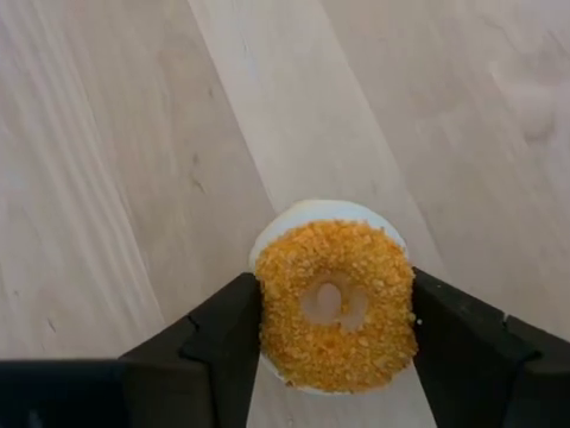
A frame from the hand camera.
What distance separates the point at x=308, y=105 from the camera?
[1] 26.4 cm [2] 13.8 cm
2
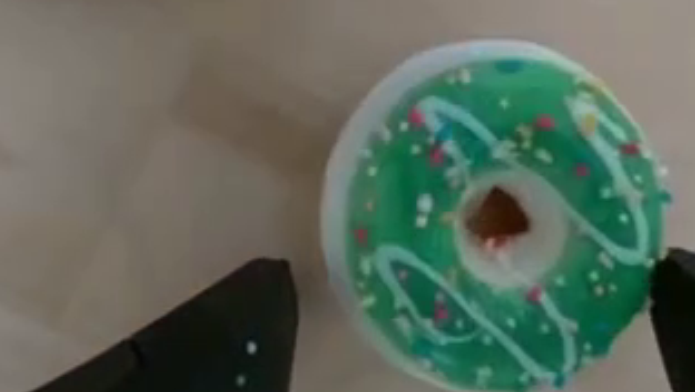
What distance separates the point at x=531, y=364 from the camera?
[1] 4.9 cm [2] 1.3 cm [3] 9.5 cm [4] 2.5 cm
3
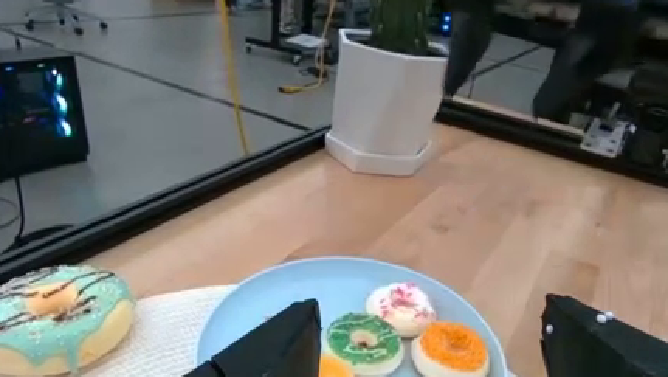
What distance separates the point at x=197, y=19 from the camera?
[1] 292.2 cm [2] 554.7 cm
2
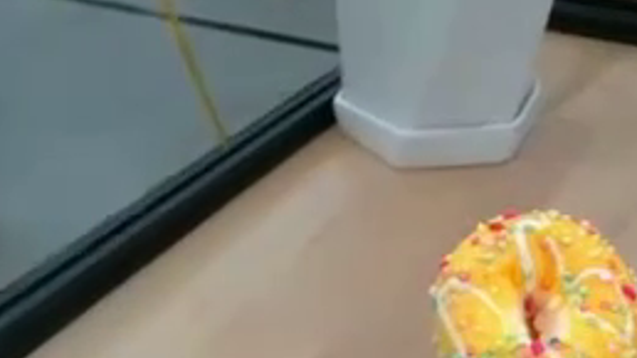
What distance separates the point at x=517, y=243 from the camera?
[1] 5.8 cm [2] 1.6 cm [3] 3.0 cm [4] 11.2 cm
4
